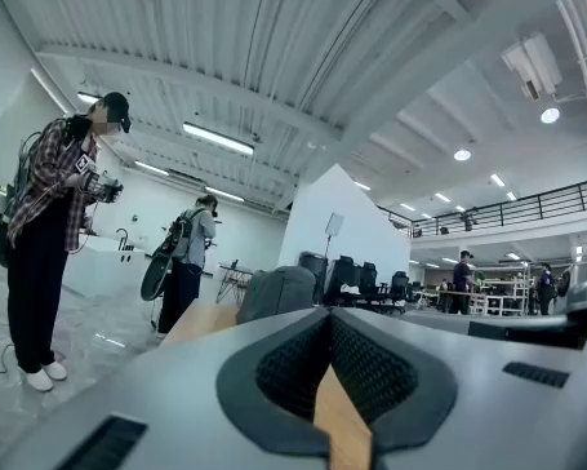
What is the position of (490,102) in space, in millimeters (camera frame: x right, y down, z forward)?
(2690, -1820, 1478)

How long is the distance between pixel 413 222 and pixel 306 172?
12.313 ft

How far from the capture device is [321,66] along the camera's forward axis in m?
1.58

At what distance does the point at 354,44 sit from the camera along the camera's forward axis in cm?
124.1

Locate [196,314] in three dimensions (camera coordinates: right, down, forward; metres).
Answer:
(-0.427, 0.348, 0.817)

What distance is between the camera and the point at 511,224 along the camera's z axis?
3095 millimetres

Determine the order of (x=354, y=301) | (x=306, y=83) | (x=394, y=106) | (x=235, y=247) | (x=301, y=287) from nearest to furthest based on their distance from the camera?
(x=301, y=287)
(x=394, y=106)
(x=306, y=83)
(x=354, y=301)
(x=235, y=247)

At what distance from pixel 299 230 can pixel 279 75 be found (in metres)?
2.64

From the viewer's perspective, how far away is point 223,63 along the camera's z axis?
1.75 metres

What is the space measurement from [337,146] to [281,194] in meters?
2.76

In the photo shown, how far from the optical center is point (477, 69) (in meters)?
1.18

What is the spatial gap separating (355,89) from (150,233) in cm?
579.5

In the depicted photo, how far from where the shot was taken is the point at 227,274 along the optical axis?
15.911 feet

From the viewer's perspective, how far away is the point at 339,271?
3.85m

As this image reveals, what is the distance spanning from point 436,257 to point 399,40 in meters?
5.29

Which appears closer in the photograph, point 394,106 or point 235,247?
point 394,106

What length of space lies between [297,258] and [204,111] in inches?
119.05

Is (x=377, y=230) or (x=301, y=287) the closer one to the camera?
(x=301, y=287)

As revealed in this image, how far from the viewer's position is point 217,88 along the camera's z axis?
1985 mm

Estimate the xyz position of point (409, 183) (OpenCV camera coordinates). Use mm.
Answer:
(2725, -1185, 3967)

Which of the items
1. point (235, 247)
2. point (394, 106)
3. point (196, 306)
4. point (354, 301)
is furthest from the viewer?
point (235, 247)

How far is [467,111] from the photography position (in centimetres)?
181.1

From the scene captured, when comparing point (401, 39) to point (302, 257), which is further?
point (302, 257)
